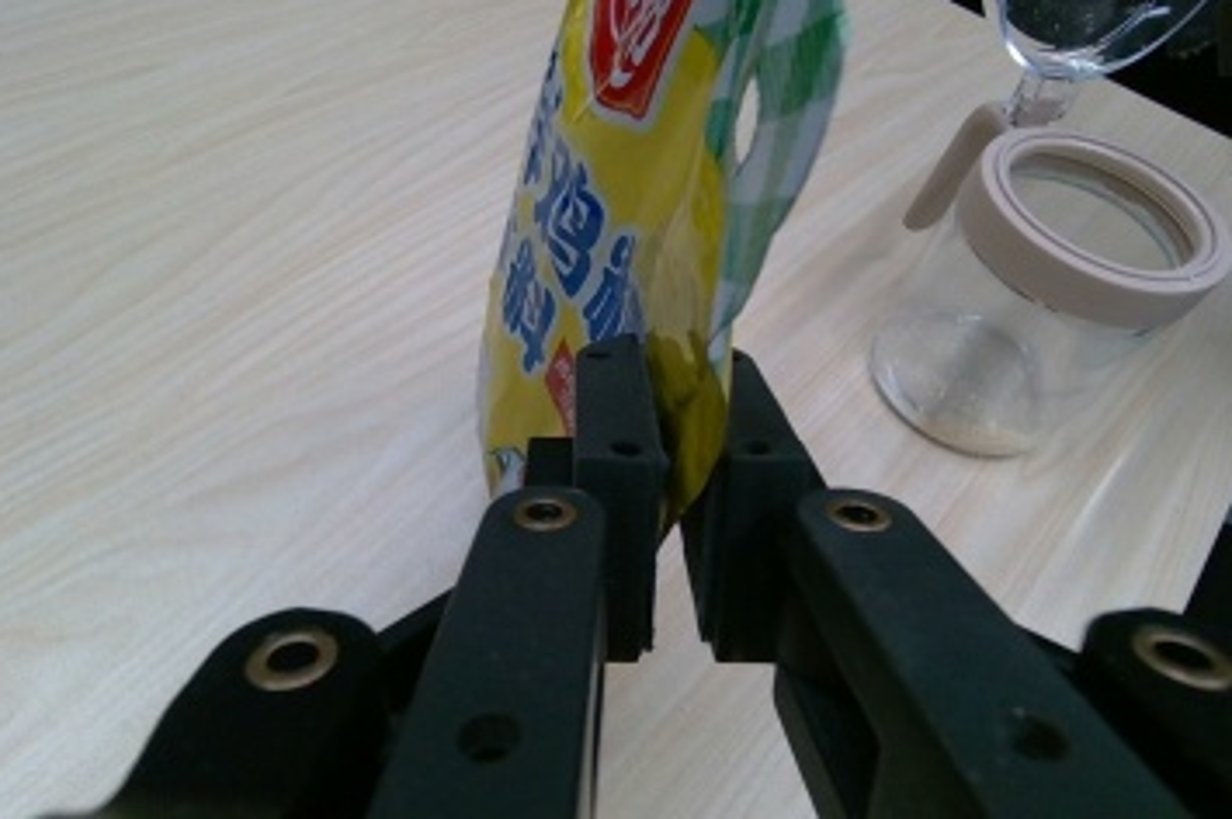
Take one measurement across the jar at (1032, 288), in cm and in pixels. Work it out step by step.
True span ≈ 7.5 cm
Edges: (954, 209), (1113, 369)
Span in pixels = √((1113 − 954)² + (369 − 209)²) = 226 px
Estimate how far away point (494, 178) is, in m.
0.350
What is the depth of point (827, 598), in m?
0.068
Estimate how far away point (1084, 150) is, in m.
0.258
